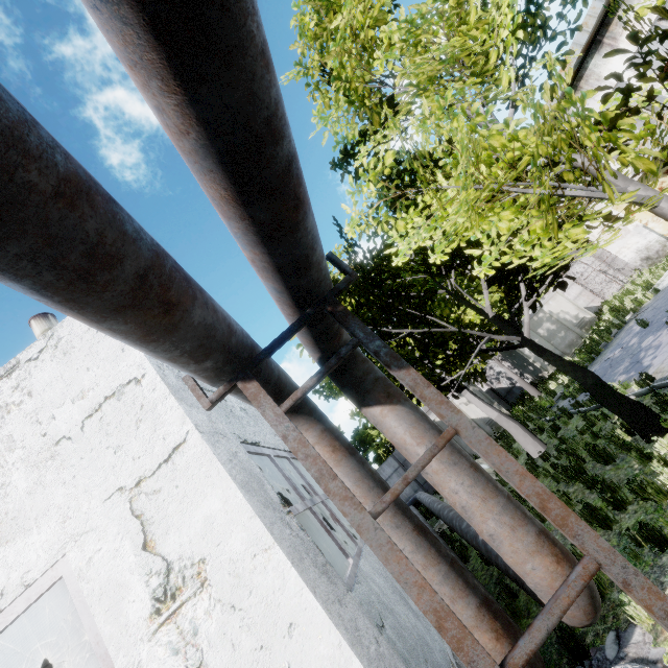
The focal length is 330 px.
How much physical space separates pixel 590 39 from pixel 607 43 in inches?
32.1

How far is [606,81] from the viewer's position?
1681 cm

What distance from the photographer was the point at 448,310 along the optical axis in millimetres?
10562

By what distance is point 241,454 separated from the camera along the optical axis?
4.70 m

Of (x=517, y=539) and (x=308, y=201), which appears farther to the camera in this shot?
(x=517, y=539)

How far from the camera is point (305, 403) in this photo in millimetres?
4344

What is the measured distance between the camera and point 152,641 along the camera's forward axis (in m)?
3.27

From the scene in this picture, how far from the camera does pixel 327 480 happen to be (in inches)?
96.6

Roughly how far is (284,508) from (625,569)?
140 inches

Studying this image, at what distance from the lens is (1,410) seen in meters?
4.45

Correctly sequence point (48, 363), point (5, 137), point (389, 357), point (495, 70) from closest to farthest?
point (5, 137)
point (389, 357)
point (495, 70)
point (48, 363)

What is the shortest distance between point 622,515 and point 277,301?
292 inches

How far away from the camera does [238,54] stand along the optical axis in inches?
49.4

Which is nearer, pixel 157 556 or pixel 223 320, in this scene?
pixel 223 320

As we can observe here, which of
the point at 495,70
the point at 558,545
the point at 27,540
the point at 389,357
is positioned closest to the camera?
the point at 389,357

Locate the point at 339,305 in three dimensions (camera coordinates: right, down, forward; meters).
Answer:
(0.05, -0.26, 2.98)

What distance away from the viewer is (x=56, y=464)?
4070 millimetres

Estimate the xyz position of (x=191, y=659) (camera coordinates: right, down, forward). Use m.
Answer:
(-1.35, 3.09, 3.17)

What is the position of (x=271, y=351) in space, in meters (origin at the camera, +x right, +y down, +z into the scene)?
(-0.54, 0.15, 2.90)

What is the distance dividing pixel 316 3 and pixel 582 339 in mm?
21134

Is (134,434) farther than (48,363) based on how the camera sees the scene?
No

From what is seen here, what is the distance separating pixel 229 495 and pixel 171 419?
119 centimetres

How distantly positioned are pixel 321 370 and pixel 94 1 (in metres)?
2.28
